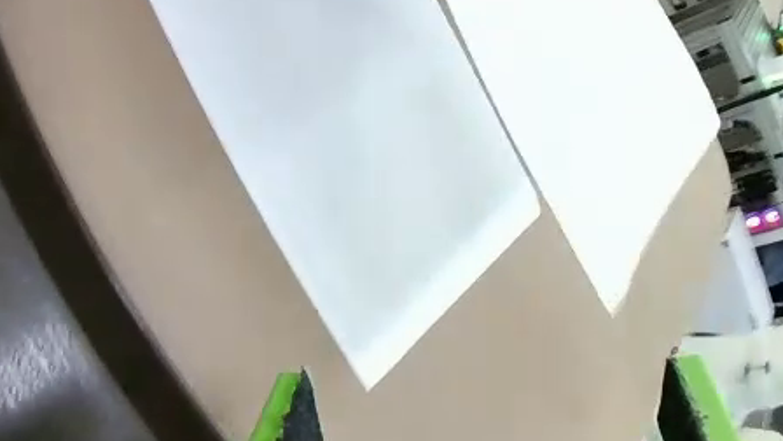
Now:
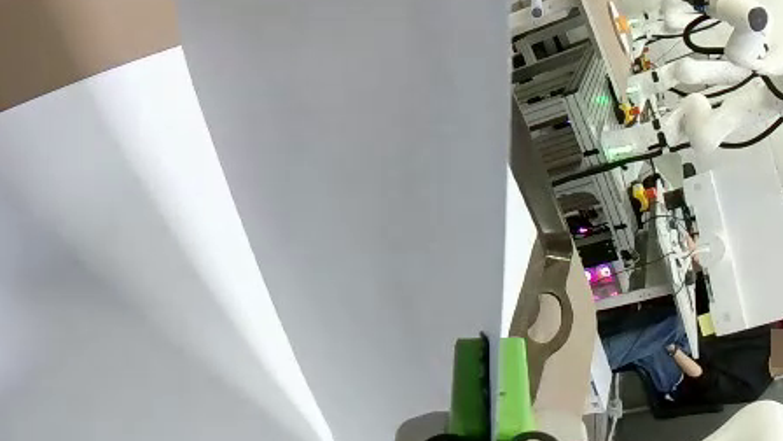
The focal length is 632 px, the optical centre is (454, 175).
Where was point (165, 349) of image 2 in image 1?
[323, 48]
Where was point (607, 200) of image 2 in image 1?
[766, 128]
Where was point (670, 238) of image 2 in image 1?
out of view
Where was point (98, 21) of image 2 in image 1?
out of view
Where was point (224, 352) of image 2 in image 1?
[368, 66]
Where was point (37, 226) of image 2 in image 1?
out of view
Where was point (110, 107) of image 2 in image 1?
out of view
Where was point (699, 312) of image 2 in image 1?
out of view
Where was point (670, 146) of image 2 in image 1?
out of view
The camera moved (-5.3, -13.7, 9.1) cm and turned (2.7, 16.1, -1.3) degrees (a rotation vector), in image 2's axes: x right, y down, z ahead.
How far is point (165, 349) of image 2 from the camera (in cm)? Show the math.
Match in image 1: (323, 48)
Lens distortion: too large to triangulate
Estimated depth ~ 24.7 cm
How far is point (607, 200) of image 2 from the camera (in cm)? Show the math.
Match in image 1: (766, 128)
Lens distortion: too large to triangulate
Estimated depth ~ 212.3 cm
